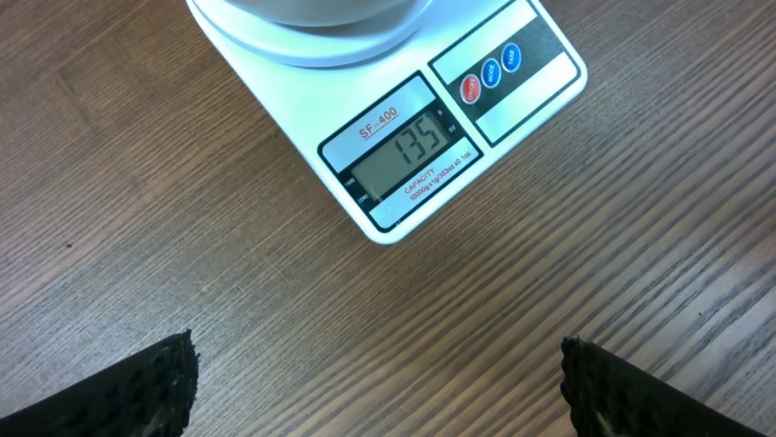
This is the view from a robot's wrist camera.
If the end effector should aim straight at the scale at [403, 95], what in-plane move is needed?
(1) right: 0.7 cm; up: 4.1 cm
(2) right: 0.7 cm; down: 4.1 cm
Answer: (1) right: 0.7 cm; up: 4.1 cm
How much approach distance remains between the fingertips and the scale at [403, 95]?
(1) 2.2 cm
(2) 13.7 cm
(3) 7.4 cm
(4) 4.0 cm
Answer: (2) 13.7 cm
